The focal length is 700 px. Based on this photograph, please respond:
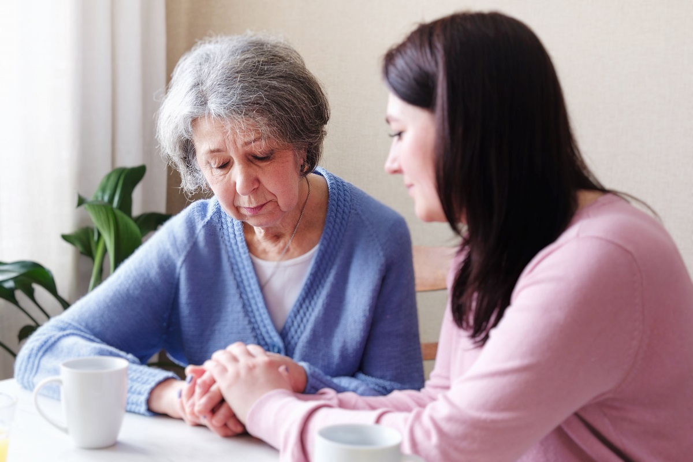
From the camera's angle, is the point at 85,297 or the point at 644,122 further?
the point at 644,122

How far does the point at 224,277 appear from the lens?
4.44 ft

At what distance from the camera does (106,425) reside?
2.93 ft

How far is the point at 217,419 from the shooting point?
94 centimetres

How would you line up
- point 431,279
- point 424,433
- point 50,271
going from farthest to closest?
point 50,271, point 431,279, point 424,433

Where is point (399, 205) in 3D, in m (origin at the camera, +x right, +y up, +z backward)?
(0.18, 0.08, -2.35)

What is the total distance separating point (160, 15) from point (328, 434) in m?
2.34

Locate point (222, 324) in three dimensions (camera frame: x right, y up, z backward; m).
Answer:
(-0.24, -0.18, -1.34)

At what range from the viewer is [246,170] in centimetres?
122

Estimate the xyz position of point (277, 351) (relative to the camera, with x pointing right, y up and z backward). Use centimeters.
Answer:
(-13, -22, -130)

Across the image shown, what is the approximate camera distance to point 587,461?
793 mm

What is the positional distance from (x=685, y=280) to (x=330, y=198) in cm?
76

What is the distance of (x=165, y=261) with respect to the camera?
4.40ft

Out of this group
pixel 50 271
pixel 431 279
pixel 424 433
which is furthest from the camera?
pixel 50 271

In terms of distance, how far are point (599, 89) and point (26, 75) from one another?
175cm

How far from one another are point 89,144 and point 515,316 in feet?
6.77

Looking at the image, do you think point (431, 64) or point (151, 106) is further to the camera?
point (151, 106)

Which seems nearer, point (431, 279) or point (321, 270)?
point (321, 270)

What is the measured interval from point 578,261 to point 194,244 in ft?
2.78

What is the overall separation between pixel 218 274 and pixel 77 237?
1109 mm

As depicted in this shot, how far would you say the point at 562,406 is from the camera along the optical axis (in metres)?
0.70

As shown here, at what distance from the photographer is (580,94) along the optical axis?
2.05m

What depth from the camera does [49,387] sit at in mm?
1116
